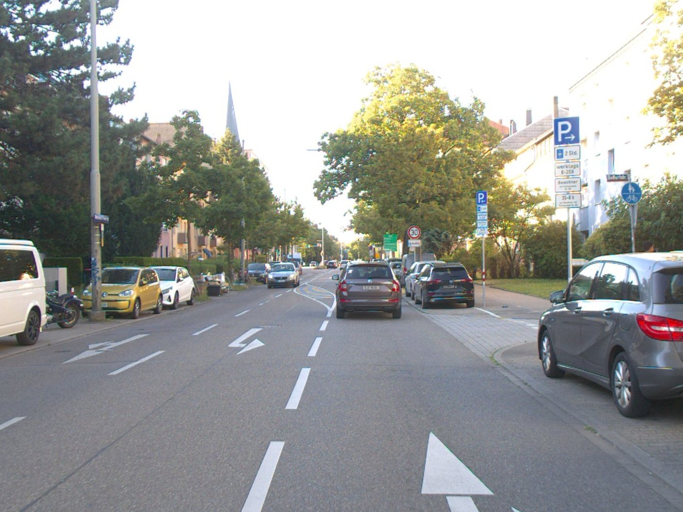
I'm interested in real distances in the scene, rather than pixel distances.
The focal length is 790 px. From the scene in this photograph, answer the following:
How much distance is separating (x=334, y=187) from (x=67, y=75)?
784 inches

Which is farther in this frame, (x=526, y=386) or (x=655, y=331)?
(x=526, y=386)

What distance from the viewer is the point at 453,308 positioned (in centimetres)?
2615

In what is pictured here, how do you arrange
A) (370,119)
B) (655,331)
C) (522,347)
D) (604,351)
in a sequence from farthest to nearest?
(370,119) → (522,347) → (604,351) → (655,331)

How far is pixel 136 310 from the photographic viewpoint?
914 inches

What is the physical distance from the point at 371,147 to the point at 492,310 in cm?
2005

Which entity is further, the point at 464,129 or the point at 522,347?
the point at 464,129

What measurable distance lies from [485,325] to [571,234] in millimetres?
31408

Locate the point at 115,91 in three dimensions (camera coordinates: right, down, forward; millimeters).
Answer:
(-8259, -5729, 29076)

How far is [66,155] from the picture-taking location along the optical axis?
2444 cm

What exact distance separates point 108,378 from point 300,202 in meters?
68.8

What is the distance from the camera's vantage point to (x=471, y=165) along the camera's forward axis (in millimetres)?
42310

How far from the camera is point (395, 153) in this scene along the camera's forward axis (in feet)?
119

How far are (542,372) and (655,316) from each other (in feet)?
12.0

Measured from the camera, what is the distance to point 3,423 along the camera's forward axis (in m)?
8.03

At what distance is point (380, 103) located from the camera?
146ft

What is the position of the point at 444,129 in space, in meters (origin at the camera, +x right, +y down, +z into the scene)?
(5.73, -6.70, 43.50)

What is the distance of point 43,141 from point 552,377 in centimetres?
1783

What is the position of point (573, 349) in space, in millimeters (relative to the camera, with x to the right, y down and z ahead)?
(2811, 1083, 9464)

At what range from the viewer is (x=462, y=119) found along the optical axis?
45102 mm

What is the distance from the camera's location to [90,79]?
87.6 ft

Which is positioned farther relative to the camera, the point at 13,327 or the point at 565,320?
the point at 13,327

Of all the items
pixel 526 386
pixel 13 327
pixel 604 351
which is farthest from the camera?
pixel 13 327
